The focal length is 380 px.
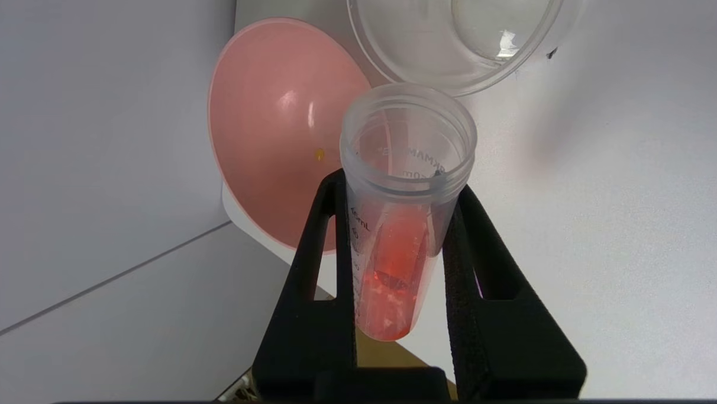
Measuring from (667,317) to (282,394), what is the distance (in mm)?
261

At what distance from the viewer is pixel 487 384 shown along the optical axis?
2.60 inches

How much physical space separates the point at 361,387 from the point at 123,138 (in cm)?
30.9

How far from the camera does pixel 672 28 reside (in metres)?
0.18

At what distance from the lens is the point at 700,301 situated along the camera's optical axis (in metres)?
0.22

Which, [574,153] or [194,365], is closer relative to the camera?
[574,153]

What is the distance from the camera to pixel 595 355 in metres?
0.26

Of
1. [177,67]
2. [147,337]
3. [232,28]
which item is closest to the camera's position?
[177,67]

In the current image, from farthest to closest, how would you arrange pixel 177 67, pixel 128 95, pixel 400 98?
pixel 177 67
pixel 128 95
pixel 400 98

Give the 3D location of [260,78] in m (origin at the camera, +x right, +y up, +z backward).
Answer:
(-0.071, 0.090, -0.276)

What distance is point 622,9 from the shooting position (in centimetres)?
19.0

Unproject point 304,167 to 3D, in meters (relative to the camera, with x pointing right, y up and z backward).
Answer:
(-0.044, 0.028, -0.315)

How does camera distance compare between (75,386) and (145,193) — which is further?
(75,386)

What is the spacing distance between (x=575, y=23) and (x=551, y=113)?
0.05 meters

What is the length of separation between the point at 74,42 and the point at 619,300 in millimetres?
383

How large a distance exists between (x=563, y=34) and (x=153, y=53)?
278mm

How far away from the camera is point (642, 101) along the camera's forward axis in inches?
7.82

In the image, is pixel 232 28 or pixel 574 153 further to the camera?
pixel 232 28

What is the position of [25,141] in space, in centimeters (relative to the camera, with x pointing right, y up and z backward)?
(-21.3, 3.9, -24.2)

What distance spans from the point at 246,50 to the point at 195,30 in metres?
0.09

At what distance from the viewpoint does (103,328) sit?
362 mm

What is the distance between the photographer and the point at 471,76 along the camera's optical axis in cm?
24.2

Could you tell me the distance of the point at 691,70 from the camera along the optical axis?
0.18 m
